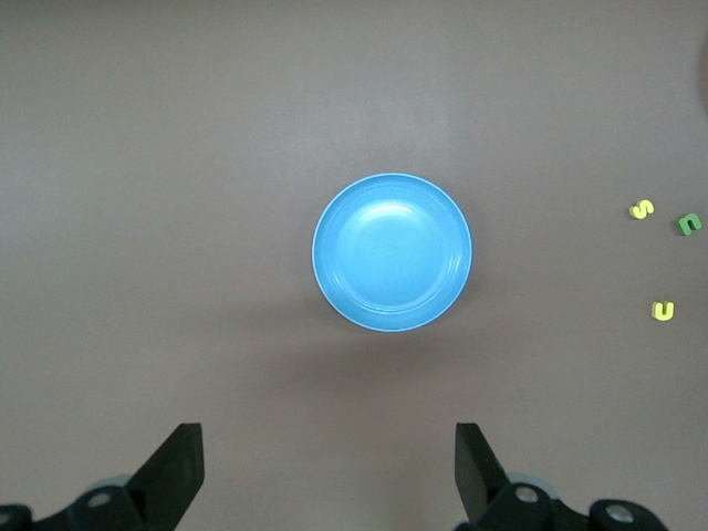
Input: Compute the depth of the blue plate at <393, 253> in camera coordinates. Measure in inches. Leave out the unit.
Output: 21.6
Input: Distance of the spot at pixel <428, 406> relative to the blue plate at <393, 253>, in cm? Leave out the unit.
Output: 21.4
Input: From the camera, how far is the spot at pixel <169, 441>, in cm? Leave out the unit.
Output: 13.4
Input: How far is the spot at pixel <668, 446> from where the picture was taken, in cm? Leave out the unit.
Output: 58.6
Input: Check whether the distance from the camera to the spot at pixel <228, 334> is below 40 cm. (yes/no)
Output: no
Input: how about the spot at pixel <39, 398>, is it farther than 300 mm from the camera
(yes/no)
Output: yes
